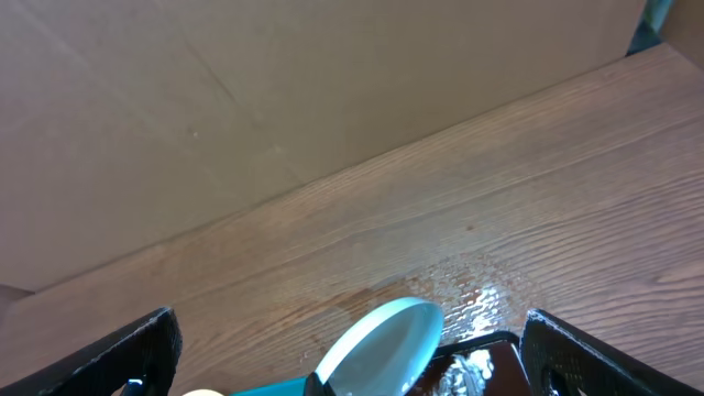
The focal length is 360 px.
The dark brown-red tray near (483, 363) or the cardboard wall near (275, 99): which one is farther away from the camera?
cardboard wall
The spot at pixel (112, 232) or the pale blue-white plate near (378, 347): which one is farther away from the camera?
spot at pixel (112, 232)
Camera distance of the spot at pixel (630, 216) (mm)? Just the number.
525
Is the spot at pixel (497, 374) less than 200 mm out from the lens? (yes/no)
no
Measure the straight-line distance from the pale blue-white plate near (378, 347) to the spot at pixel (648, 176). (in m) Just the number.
0.497
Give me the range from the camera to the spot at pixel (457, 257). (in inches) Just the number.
23.1
